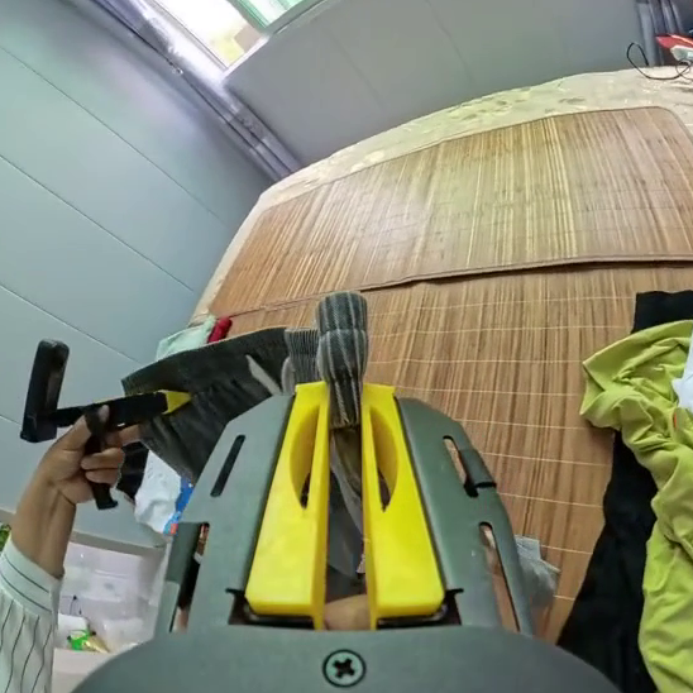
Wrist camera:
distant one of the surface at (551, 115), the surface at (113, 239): the surface at (113, 239)
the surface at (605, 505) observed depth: 38.2 cm
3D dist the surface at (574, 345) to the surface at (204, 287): 213.0 cm
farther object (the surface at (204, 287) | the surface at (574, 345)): the surface at (204, 287)
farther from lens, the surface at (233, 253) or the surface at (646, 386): the surface at (233, 253)
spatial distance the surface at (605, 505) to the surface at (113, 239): 231.6 cm
